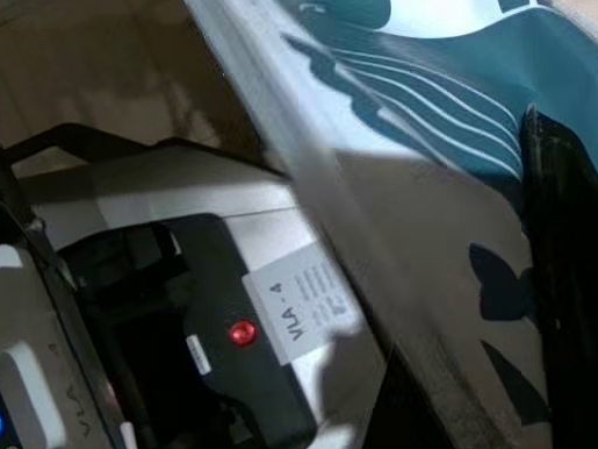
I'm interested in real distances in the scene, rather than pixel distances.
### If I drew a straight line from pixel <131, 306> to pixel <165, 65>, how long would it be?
approx. 41.0 centimetres

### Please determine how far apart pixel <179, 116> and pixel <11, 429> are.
approx. 66.4 centimetres

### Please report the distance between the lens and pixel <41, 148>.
approx. 90.8 centimetres

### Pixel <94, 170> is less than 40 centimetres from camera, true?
no

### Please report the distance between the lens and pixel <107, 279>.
approx. 89.6 centimetres

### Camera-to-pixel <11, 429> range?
approx. 52.2 centimetres

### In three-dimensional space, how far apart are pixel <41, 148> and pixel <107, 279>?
approx. 16.5 centimetres

